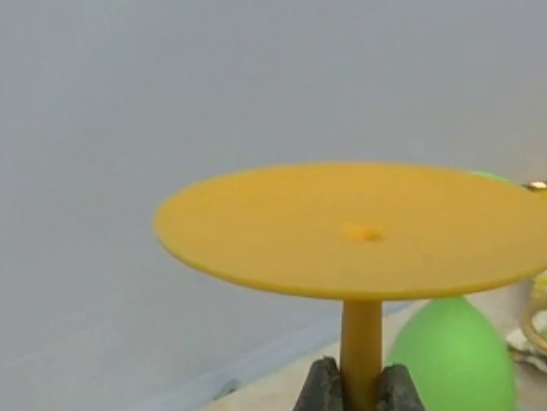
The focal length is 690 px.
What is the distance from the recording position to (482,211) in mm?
130

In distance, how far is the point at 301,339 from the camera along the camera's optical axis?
0.639 metres

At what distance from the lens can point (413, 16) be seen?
1.916 ft

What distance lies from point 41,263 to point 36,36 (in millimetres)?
151

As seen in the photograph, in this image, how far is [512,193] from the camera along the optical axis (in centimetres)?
13.7

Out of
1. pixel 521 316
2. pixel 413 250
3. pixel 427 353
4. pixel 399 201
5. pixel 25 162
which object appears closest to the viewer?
pixel 413 250

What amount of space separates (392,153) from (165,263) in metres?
0.225

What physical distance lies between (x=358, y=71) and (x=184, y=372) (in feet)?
0.958

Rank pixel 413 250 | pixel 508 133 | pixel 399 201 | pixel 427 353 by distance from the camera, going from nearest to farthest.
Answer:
pixel 413 250
pixel 399 201
pixel 427 353
pixel 508 133

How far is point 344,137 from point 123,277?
21.3 cm

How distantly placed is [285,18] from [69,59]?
0.157 meters

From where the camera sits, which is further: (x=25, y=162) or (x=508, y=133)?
(x=508, y=133)

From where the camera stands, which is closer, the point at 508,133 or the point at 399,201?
the point at 399,201

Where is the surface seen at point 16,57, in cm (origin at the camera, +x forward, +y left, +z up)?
(44.3, 15.0, 8.5)

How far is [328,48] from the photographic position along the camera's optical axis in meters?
0.554

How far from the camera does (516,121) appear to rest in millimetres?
699

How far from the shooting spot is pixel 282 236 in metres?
0.121

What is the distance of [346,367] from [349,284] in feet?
0.109

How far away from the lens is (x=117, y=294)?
53.7 centimetres

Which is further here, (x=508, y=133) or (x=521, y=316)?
(x=508, y=133)

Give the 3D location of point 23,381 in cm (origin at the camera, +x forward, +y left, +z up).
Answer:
(52.3, 18.3, -13.1)

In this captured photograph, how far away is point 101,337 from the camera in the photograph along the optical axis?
54.3 cm

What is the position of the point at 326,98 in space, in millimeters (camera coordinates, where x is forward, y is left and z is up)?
(570, -44, 85)
